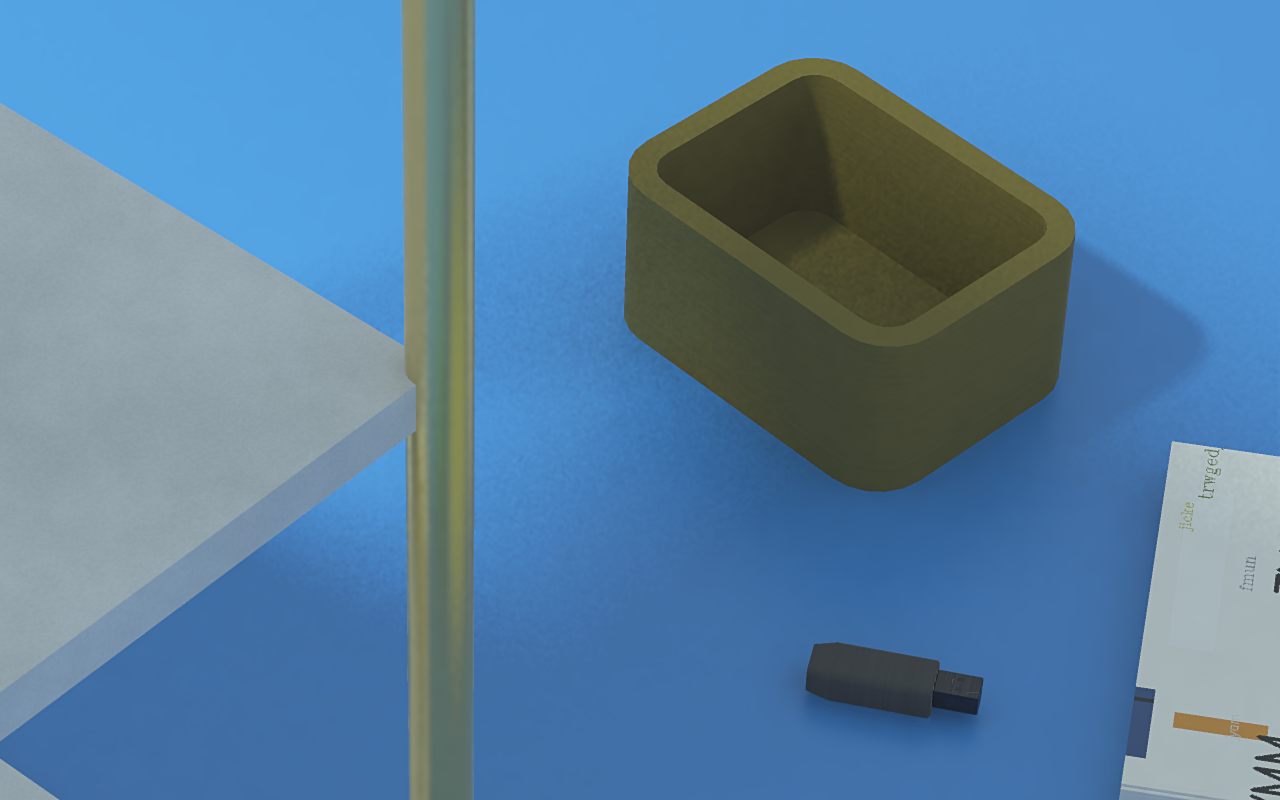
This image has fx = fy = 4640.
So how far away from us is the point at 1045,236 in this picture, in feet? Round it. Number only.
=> 4
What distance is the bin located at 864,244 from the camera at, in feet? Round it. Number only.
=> 4
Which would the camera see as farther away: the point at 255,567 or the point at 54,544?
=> point at 255,567
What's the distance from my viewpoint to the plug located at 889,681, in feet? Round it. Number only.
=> 4
